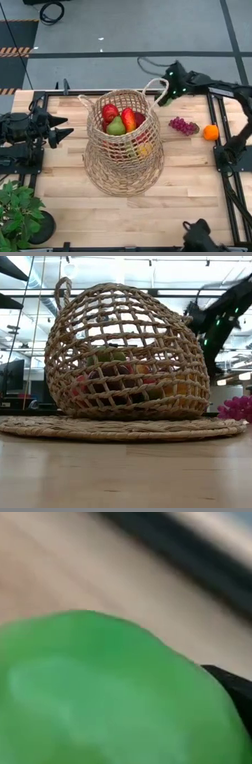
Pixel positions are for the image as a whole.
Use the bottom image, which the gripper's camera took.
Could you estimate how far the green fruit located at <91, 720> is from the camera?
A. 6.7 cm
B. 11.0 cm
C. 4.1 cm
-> A
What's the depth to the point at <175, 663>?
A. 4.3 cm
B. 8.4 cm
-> B
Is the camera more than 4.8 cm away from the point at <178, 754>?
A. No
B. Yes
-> B
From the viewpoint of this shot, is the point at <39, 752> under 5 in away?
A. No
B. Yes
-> B
